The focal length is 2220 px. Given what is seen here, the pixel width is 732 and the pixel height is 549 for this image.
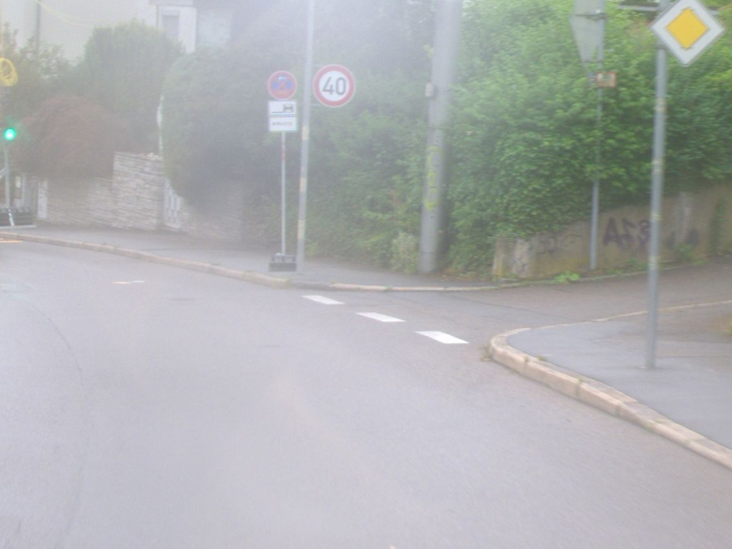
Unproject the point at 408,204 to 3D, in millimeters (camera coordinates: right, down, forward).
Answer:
(673, -1093, 35085)

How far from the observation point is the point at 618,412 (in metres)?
14.9

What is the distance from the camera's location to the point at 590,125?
29.3m

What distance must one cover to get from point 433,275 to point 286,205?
1058 cm

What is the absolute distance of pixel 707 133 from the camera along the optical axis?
29.7m

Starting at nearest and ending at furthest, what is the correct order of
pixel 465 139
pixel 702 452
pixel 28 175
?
pixel 702 452, pixel 465 139, pixel 28 175

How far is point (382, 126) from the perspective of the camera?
36136mm

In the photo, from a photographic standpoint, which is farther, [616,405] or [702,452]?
[616,405]

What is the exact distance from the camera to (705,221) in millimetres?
30175

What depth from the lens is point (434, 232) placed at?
3292cm

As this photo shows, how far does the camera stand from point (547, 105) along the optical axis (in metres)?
29.3

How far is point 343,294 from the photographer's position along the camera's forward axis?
2803cm

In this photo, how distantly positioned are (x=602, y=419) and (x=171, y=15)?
4773cm

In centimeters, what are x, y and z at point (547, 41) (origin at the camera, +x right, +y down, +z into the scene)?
(248, -315, 3011)

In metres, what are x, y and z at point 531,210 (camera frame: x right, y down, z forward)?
(2.20, -0.83, 29.30)

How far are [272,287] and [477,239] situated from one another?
3432 millimetres

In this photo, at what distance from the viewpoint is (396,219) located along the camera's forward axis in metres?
35.1

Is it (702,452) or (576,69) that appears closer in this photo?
(702,452)

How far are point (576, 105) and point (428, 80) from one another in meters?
7.94

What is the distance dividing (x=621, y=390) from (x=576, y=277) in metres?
13.5

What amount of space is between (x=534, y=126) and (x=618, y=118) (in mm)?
1137

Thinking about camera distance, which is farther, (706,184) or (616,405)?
(706,184)

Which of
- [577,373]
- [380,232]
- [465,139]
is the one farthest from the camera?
[380,232]
